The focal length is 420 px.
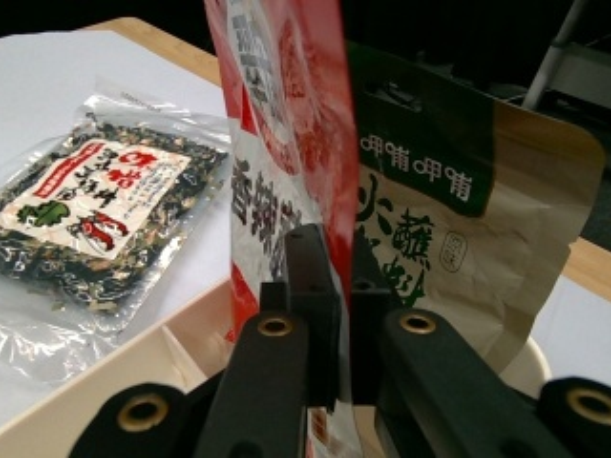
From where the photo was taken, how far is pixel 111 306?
0.811 ft

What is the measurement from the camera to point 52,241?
27.4cm

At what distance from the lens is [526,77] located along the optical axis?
1.88 meters

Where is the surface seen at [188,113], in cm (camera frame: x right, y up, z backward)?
(-11.7, 11.5, -40.6)

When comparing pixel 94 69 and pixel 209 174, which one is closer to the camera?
pixel 209 174

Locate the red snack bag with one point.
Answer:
(302, 155)

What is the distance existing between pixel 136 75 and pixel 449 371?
0.51 m

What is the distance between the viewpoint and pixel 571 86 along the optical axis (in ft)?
4.61

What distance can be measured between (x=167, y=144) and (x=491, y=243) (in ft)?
0.98

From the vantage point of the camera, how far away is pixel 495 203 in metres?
0.13

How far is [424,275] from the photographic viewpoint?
0.17m

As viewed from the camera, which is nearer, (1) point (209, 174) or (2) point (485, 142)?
(2) point (485, 142)

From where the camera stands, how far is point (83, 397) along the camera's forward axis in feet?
0.59

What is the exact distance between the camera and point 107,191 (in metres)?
0.31

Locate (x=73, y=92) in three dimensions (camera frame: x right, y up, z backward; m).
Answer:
(-0.256, 0.151, -0.444)

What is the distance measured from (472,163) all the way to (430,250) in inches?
1.76

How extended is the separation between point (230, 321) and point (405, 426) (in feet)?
0.58

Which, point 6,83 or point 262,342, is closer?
point 262,342
